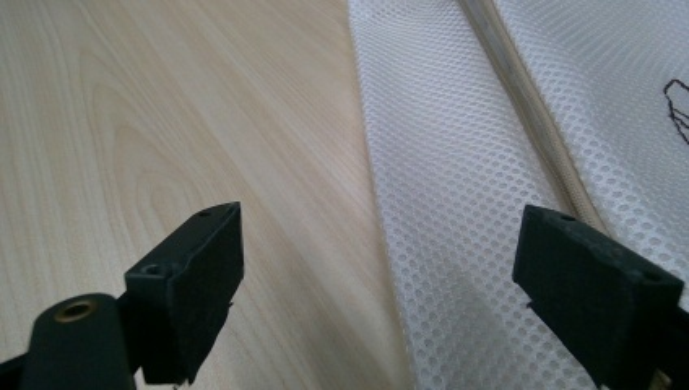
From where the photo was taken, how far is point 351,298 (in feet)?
0.415

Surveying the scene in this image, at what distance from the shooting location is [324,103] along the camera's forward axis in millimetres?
185

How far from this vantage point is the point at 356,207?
0.148 meters

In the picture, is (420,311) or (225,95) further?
(225,95)

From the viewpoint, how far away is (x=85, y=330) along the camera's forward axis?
5.4cm

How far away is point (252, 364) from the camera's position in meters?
0.116

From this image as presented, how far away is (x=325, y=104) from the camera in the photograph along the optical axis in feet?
0.602

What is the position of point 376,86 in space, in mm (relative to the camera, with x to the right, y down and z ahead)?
(17, -56, 183)

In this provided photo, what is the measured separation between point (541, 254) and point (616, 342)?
2.3 centimetres

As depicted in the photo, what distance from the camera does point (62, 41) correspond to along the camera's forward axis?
230mm

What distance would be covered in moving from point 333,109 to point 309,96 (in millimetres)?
16

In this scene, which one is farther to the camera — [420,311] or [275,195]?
[275,195]

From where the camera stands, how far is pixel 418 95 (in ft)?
0.584

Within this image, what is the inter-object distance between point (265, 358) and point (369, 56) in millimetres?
158

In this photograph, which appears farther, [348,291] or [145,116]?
[145,116]

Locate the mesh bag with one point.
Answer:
[454,163]

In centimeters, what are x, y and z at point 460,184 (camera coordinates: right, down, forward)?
(4.9, -0.4, 14.8)

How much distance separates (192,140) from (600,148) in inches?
6.80
